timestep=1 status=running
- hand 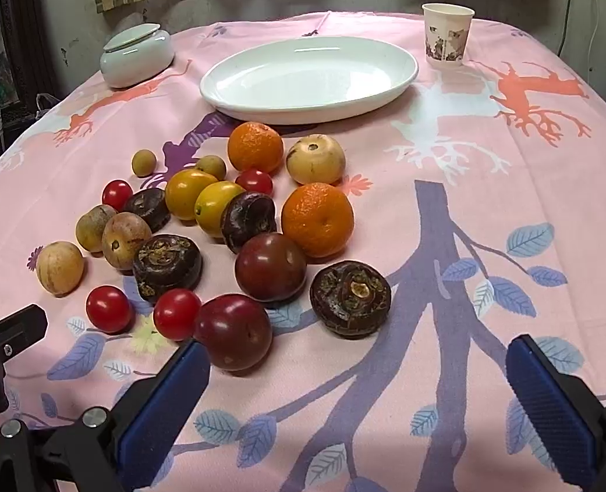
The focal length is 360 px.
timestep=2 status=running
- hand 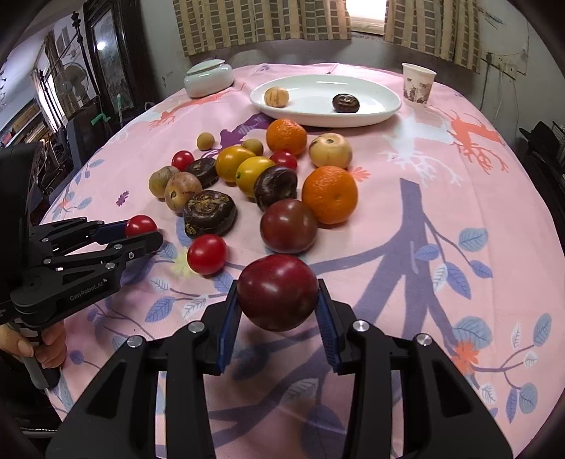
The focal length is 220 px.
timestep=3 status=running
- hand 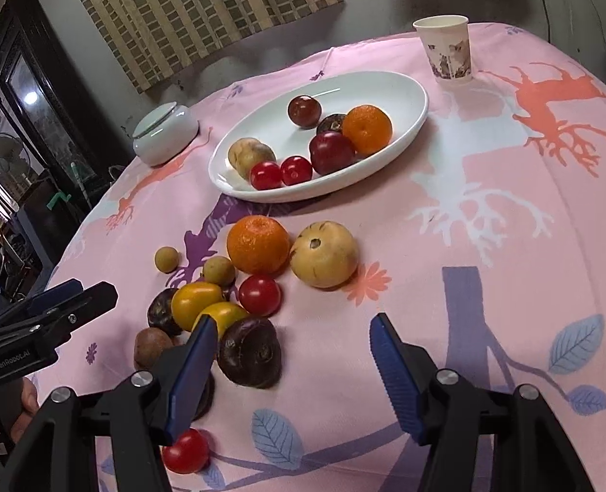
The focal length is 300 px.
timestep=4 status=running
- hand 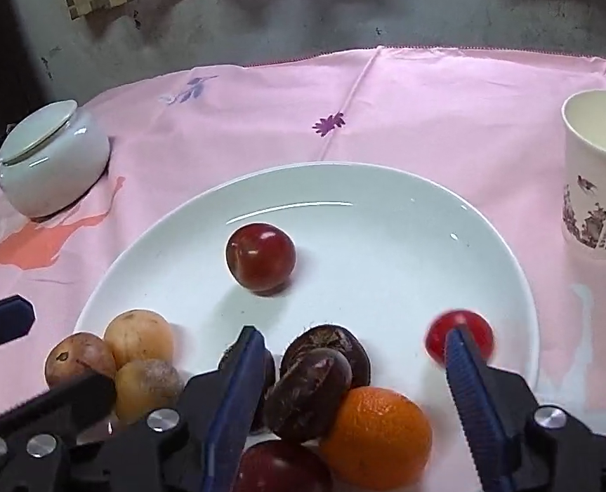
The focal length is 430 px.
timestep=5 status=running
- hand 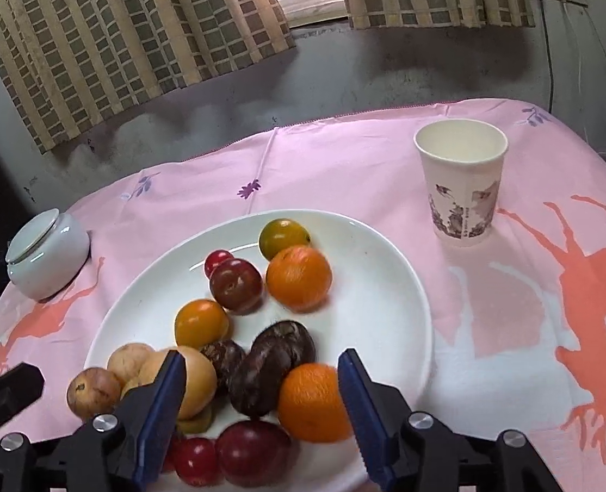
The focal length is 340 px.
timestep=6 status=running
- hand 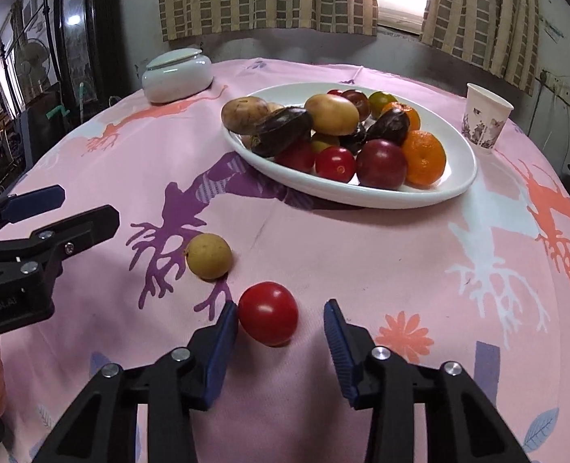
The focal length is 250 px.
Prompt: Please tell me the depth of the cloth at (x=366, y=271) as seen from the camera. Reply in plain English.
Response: 14.4 cm from the camera.

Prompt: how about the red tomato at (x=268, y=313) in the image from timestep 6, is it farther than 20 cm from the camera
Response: no

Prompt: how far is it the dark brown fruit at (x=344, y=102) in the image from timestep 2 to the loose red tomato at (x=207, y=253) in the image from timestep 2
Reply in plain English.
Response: Roughly 28.9 cm.

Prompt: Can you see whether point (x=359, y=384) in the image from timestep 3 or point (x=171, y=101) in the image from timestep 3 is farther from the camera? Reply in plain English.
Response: My answer is point (x=171, y=101) in the image from timestep 3.

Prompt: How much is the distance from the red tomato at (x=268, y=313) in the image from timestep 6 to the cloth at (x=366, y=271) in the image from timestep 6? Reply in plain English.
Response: About 6.9 cm apart.

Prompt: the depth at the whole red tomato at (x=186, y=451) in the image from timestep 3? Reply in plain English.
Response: Roughly 13.3 cm.

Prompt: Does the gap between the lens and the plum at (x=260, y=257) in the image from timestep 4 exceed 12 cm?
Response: yes

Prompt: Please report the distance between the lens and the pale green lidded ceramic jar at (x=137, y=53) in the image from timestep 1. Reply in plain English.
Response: I'd estimate 48.6 cm.

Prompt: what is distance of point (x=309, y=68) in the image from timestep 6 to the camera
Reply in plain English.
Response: Around 45.0 cm.

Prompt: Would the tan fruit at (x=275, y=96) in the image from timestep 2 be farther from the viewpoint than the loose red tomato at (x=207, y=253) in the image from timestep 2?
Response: yes

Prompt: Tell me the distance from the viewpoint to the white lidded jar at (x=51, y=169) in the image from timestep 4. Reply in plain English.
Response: Estimated at 37.8 cm.

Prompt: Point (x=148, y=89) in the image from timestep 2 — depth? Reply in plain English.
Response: Point (x=148, y=89) in the image from timestep 2 sits about 108.6 cm away.

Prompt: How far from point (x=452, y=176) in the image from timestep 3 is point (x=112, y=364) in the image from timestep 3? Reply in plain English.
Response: It's about 35.2 cm.

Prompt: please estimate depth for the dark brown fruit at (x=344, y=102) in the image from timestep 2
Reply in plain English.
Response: Roughly 27.8 cm from the viewpoint.

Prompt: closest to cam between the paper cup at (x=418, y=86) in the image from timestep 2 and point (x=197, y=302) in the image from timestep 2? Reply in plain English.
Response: Should be point (x=197, y=302) in the image from timestep 2.

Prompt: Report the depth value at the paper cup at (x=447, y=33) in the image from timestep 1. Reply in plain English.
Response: It's roughly 38.2 cm from the lens.

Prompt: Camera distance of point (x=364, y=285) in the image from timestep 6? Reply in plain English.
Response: 13.8 cm or so.

